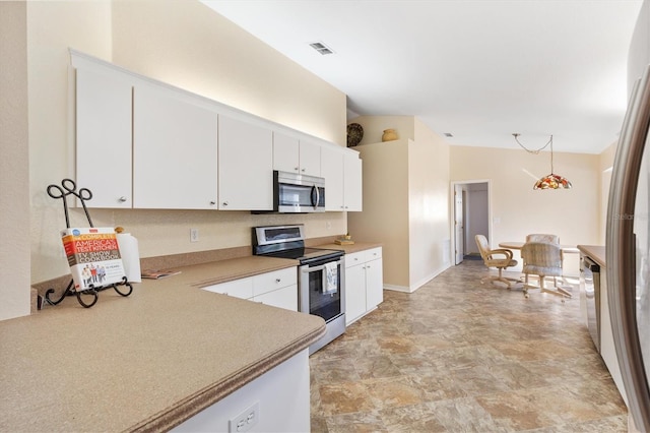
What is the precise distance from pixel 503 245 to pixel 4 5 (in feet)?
20.3

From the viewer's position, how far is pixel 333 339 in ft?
10.4

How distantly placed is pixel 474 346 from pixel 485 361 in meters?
0.32

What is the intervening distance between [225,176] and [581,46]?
10.9 ft

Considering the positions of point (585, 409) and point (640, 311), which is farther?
point (585, 409)

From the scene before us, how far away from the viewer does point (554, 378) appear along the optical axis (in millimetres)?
2457

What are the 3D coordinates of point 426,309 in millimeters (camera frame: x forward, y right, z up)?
(4219, 1327, -1221)

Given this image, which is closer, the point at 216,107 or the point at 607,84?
the point at 216,107

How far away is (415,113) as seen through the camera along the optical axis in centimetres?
514

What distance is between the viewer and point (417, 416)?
2.02 m

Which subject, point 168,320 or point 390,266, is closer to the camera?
point 168,320

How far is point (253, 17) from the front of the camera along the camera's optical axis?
9.23ft

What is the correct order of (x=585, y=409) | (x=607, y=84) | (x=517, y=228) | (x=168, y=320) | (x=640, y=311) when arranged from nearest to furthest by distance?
(x=640, y=311) → (x=168, y=320) → (x=585, y=409) → (x=607, y=84) → (x=517, y=228)

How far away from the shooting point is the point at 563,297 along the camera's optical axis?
4695mm

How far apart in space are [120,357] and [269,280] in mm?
1579

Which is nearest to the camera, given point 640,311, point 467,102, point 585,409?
point 640,311

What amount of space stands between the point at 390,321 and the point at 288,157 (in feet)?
7.25

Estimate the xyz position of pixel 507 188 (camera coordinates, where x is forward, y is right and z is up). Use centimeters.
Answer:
(707, 401, 61)

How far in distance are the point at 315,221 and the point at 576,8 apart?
2.98m

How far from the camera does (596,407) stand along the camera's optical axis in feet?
6.86

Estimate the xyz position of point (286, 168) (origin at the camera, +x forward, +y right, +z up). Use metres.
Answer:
(3.09, -0.37, 0.46)

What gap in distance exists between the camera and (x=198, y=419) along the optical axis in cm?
74

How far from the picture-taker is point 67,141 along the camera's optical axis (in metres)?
1.62
